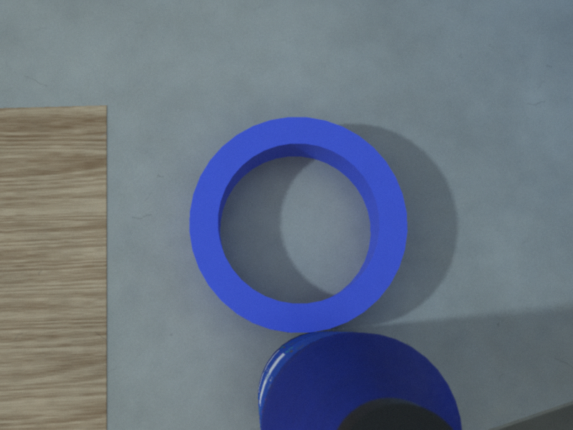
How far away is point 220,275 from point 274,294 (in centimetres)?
3.6

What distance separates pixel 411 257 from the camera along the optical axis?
0.332 meters

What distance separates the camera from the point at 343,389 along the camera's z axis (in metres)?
0.176

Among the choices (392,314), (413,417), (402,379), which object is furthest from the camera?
(392,314)

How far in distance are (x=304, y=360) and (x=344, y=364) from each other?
1.6cm

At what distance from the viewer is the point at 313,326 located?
0.300 metres

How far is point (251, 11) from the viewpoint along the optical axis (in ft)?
1.149

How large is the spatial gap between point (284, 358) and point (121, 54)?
193 millimetres

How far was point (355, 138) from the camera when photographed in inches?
12.44

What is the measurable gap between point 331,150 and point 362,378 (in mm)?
155

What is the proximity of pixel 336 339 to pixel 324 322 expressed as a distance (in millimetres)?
100

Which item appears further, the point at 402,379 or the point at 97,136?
the point at 97,136

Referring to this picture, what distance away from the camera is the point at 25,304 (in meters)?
0.318

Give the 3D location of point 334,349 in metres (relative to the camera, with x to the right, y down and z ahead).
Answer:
(0.014, 0.040, 0.195)

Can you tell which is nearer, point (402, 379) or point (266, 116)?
point (402, 379)

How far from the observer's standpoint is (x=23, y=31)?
342mm

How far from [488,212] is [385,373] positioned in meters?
0.180

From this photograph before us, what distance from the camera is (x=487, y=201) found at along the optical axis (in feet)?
1.112

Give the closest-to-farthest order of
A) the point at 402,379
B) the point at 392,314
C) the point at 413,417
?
the point at 413,417 → the point at 402,379 → the point at 392,314

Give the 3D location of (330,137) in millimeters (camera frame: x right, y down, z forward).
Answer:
(21, -37, 315)

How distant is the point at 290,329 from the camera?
0.980 ft

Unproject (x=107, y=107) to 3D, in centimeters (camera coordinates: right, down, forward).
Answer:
(-9.2, -5.5, 33.7)

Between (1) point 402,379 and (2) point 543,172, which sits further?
(2) point 543,172
